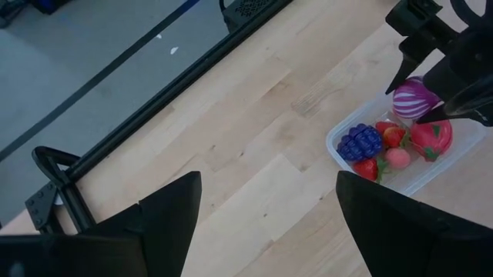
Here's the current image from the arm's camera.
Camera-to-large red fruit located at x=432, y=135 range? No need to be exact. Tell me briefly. About 32 cm.
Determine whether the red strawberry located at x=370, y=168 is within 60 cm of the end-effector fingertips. Yes.
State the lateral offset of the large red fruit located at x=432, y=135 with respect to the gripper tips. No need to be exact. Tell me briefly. Roughly 23 cm right.
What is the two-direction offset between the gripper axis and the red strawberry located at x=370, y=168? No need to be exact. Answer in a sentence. Move 15 cm right and 9 cm down.
